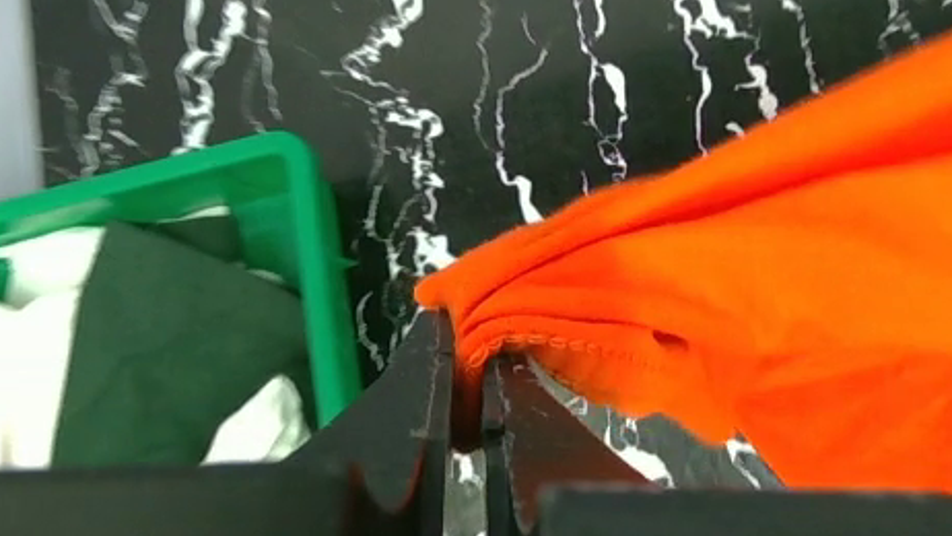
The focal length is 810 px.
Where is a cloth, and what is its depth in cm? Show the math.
Location: (180, 339)
Edge pixels: (75, 341), (269, 378)
Span in pixels = √((269 - 75)² + (378 - 341)²) = 197 px
True span ≈ 10.0 cm
Depth = focal length · true span / span in pixels = 810 · 10.0 / 197 = 41.1 cm
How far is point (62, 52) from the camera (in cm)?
49.0
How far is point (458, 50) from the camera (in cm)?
43.2
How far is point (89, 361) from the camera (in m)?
0.399
